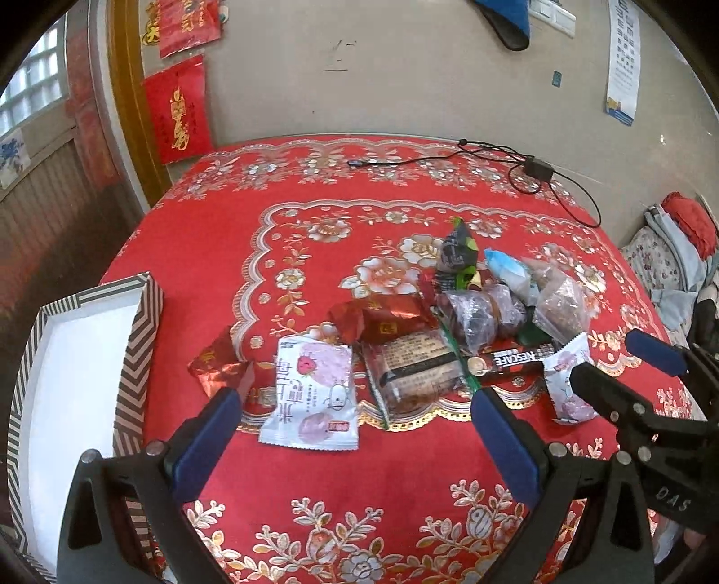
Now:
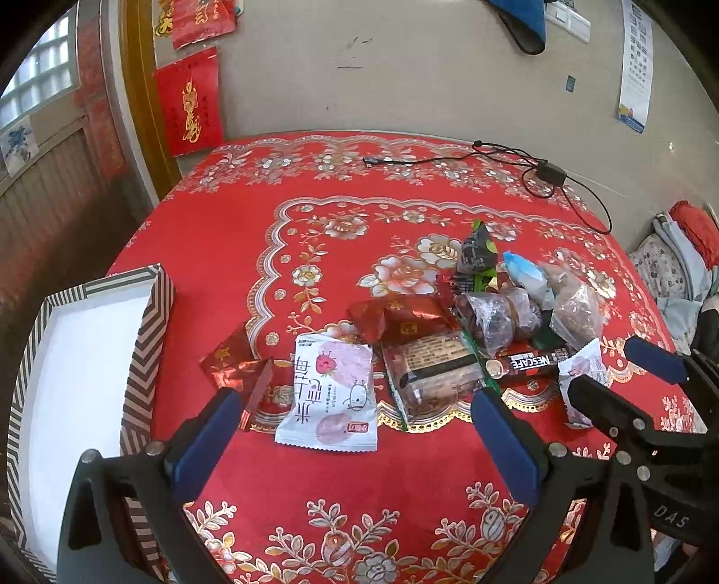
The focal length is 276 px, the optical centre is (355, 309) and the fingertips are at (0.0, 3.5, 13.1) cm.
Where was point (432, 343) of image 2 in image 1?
[411, 342]
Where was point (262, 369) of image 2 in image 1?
[245, 371]
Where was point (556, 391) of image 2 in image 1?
[542, 387]
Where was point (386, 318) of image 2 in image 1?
[365, 319]
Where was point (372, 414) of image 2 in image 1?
[353, 413]
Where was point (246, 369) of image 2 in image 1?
[229, 371]
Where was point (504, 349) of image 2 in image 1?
[488, 346]
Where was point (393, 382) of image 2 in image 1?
[374, 381]
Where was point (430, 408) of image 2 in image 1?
[411, 406]
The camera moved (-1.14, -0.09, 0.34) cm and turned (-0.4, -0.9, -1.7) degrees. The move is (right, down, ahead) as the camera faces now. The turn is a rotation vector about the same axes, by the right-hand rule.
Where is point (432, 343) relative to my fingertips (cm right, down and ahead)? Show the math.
In image 1: (411, 342)
Lens distortion: too large to triangulate
Estimated depth ≈ 17.7 cm
Right of the camera ≈ 5.1 cm
Down from the camera ≈ 2.3 cm
Offset = (right, down, depth) - fingertips = (5.1, 2.3, 17.7) - (0.0, 3.5, 13.1) = (5.1, -1.2, 4.6) cm
Between the fingers? no
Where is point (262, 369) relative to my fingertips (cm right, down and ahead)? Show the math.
In image 1: (245, 371)
Lens distortion: too large to triangulate
Estimated depth ≈ 15.8 cm
Right of the camera ≈ -5.6 cm
Down from the camera ≈ 3.6 cm
Offset = (right, down, depth) - fingertips = (-5.6, 3.6, 15.8) - (0.0, 3.5, 13.1) = (-5.6, 0.1, 2.7) cm
Between the fingers? no
